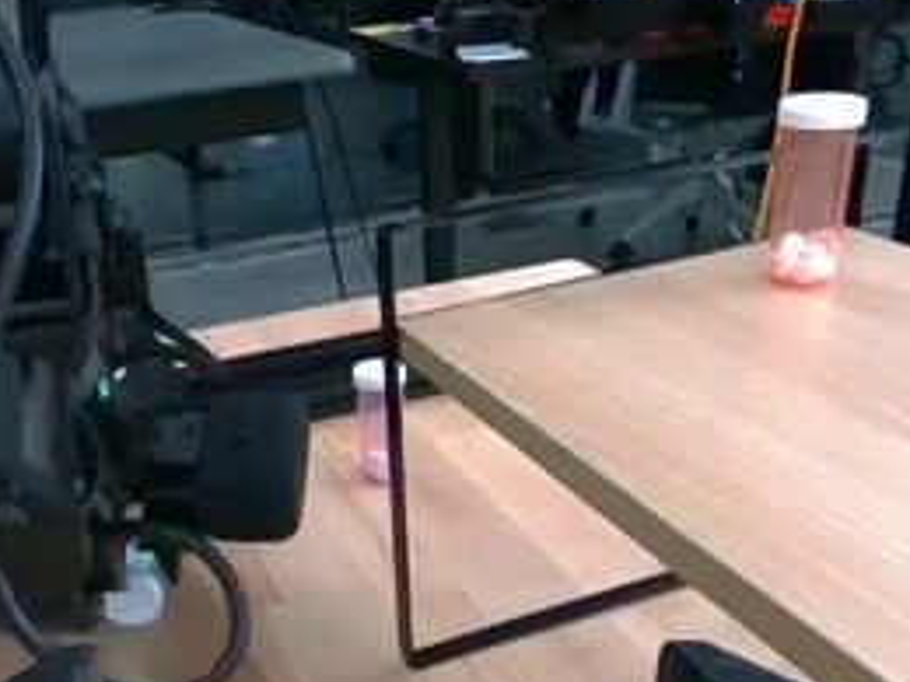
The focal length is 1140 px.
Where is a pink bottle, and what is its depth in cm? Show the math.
Position in the image: (820, 120)
Endpoints: (802, 284), (825, 93)
Size in the image = sqrt((825 - 802)**2 + (284 - 93)**2) = 192 px
Real size ~ 6.3 cm
Depth = focal length * real size / size in the image = 1140 * 6.3 / 192 = 37.4 cm
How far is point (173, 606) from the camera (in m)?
0.51
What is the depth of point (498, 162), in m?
3.09
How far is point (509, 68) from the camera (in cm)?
237.9
